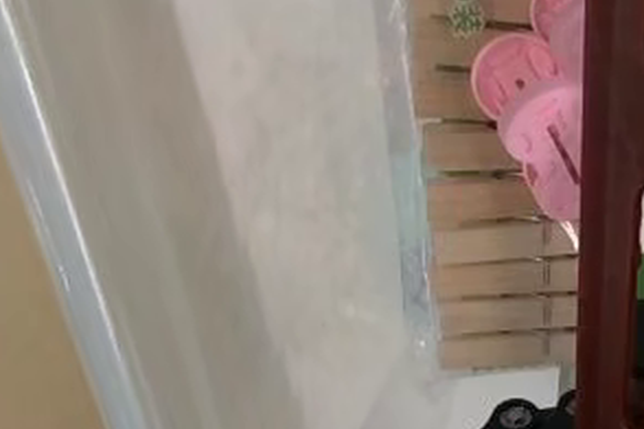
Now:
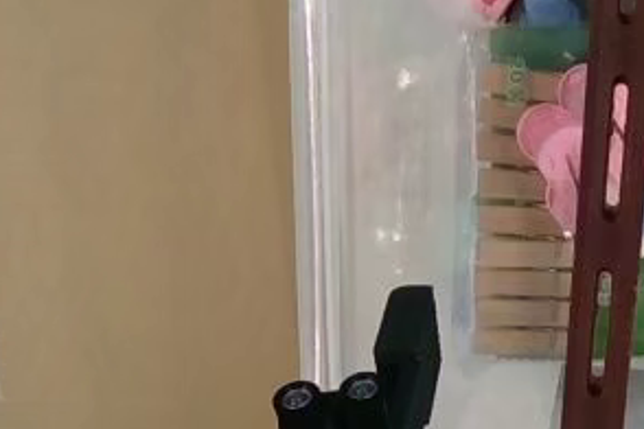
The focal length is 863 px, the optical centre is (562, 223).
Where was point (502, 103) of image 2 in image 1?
[447, 31]
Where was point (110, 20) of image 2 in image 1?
out of view
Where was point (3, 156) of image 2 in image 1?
out of view
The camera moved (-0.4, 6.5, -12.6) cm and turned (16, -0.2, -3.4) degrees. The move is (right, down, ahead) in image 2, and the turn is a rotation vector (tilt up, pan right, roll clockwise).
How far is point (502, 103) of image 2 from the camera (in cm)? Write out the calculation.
Same point in image 1: (447, 31)
Lens distortion: small
With the camera's turn undone = (447, 31) rotated by (-16, 0.2, 3.4) degrees = (457, 269)
Disparity in y = 269 - 103 = 166 px
Pixels from centre = 269 - 223 = 46 px
Depth = (focal length * move down - pixels from centre * move ahead) / disparity = (863 * 6.5 - 46 * (-12.6)) / 166 = (5609.5 - (-579.6)) / 166 = 6189.1 / 166 = 37.3 cm
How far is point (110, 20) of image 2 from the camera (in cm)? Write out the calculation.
Same point in image 1: out of view, so can't triangulate
Estimated depth ≈ 44.2 cm
